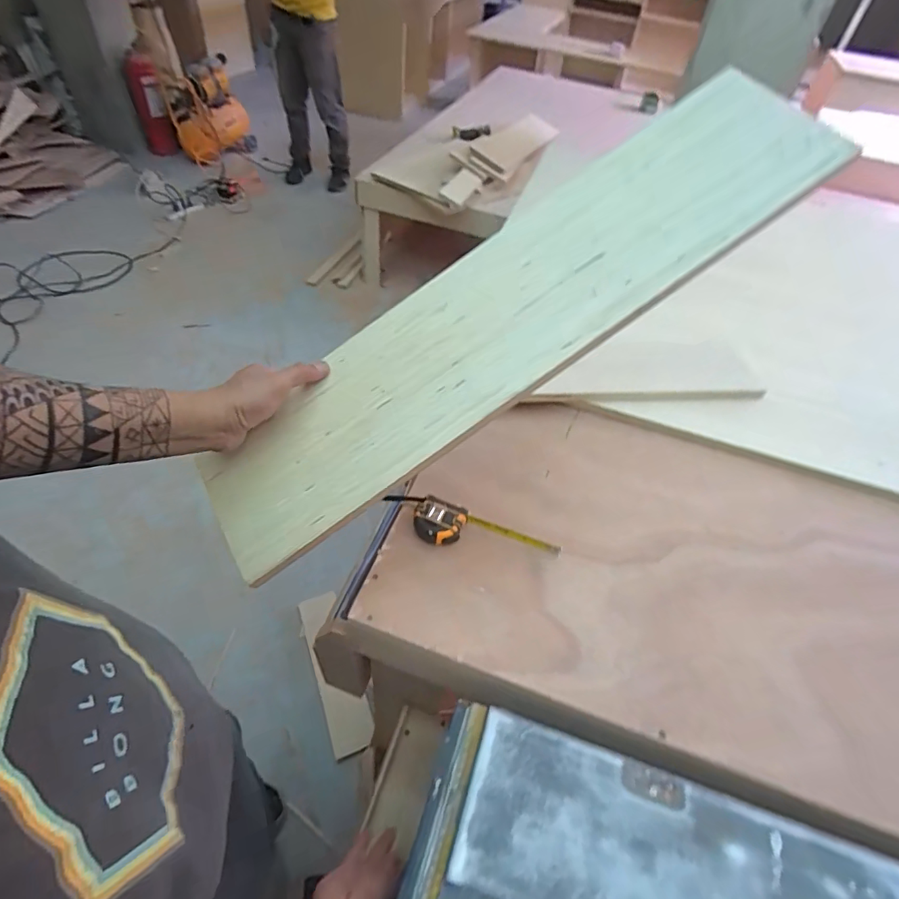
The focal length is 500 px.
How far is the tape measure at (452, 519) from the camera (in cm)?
68.1
